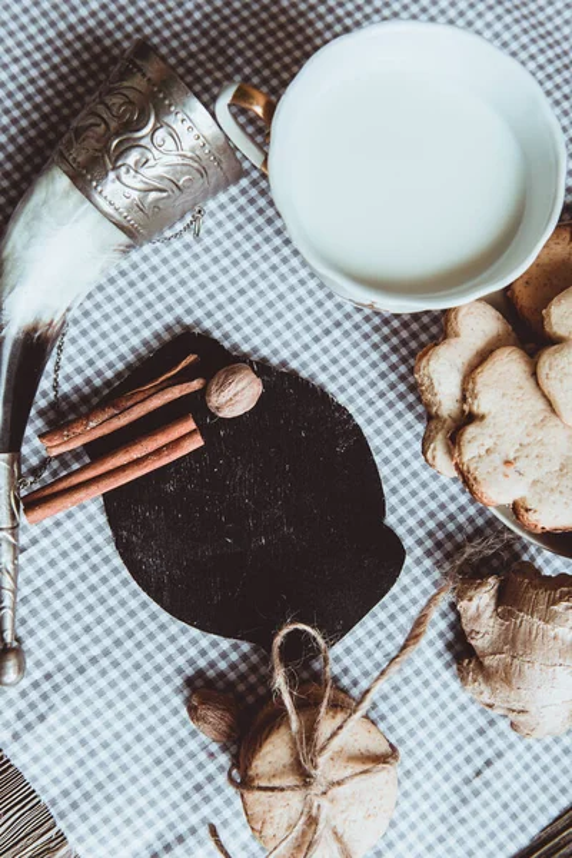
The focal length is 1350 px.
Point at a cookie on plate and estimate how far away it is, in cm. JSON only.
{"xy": [452, 373], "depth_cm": 49.8}
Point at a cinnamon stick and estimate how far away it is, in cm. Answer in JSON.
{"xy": [112, 478], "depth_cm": 52.0}
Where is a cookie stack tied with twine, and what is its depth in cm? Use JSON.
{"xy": [315, 760], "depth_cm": 50.6}
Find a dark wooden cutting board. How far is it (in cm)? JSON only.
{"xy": [256, 511], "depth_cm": 53.2}
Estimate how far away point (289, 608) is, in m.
0.53
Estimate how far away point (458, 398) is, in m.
0.50
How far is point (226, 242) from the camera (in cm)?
53.2
